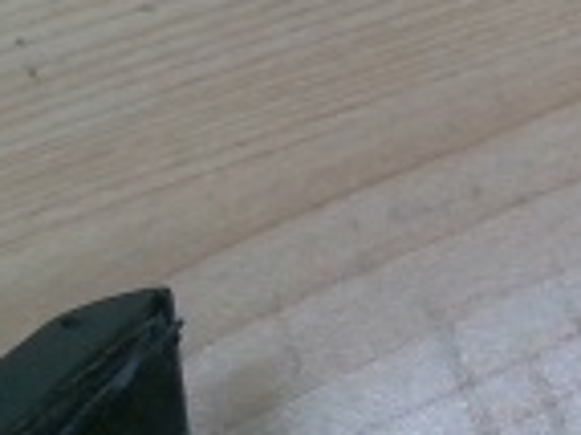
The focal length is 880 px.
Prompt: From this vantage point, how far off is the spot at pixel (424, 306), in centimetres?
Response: approximately 11.3 centimetres

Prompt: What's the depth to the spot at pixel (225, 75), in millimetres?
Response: approximately 134 millimetres

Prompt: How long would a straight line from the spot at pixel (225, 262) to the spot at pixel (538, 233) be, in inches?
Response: approximately 1.7 inches

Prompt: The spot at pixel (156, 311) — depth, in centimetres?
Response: approximately 8.7 centimetres

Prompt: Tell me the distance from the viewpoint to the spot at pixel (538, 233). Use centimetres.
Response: approximately 11.4 centimetres

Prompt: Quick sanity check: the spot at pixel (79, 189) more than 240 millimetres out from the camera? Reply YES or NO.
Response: NO

